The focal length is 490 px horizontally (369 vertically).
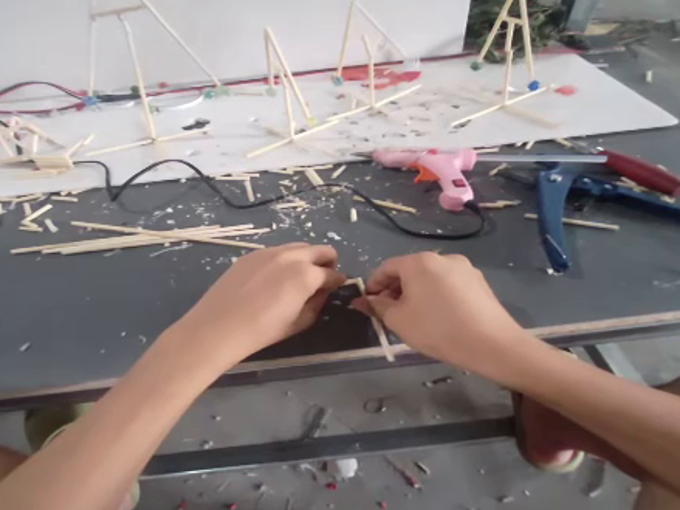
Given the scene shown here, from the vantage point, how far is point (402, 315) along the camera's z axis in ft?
1.044

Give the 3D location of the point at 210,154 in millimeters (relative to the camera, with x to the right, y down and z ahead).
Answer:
(-152, -156, 555)

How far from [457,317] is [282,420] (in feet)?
2.870

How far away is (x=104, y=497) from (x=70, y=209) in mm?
373

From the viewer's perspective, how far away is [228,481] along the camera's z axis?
37.63 inches

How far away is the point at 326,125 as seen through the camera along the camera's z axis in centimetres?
58.9

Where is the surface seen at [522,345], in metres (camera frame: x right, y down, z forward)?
(0.099, 0.065, 0.284)

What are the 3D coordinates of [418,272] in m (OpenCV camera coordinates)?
(0.049, 0.014, 0.318)

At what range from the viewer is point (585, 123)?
0.583 metres

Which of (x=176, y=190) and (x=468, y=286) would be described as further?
(x=176, y=190)

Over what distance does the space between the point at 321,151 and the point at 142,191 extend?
0.677ft

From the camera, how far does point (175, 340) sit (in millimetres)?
303

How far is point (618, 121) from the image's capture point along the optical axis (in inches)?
22.80

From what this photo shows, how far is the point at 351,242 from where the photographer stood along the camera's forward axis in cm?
45.0

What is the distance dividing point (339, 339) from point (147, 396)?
15.7 cm

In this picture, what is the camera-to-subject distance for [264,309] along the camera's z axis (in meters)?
0.314

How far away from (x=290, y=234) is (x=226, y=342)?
0.599ft

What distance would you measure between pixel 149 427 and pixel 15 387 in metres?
0.156

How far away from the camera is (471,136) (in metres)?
0.570
